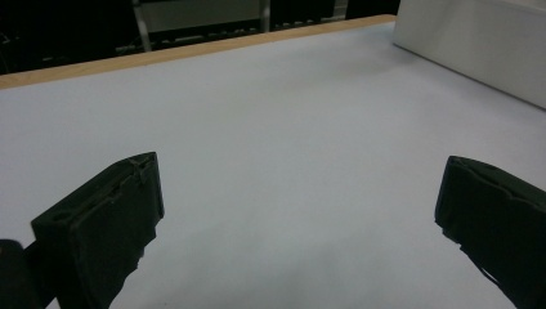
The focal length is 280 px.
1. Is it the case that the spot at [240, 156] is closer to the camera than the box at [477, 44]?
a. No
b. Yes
b
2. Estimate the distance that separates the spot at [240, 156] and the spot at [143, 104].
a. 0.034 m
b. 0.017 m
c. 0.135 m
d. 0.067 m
c
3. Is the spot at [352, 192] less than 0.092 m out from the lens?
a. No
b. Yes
a
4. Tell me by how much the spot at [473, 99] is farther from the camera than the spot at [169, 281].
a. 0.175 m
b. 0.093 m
a
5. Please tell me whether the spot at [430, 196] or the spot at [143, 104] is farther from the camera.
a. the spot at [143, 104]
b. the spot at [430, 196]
a
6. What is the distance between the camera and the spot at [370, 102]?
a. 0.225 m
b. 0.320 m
b
